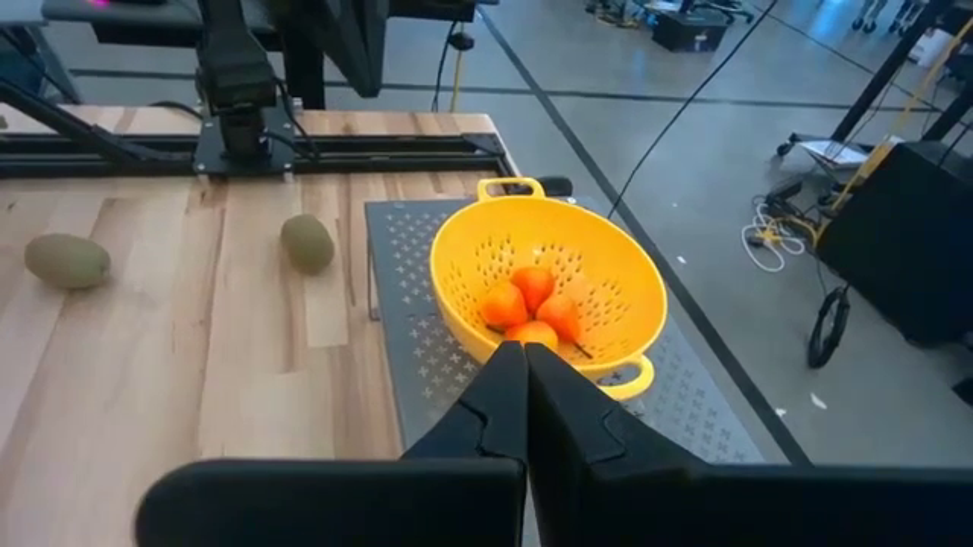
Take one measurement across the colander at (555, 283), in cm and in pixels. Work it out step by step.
Actual size: about 15.2 cm
Endpoints: (430, 249), (665, 314)
Size in the image = sqrt((665 - 430)^2 + (314 - 249)^2) = 244 px
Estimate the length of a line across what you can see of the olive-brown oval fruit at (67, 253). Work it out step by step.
Actual size: about 5.4 cm
Endpoints: (67, 234), (67, 287)
Size in the image = 287 - 234 = 53 px
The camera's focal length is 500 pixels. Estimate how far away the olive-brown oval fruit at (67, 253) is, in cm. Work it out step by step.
Distance = focal length * actual size / size in the image = 500 * 5.4 / 53 = 50.9 cm
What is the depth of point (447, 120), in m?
0.884
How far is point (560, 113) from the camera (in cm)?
293.7
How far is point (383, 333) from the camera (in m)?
0.351
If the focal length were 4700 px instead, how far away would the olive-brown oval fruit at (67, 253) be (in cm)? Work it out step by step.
Distance = focal length * actual size / size in the image = 4700 * 5.4 / 53 = 478.9 cm
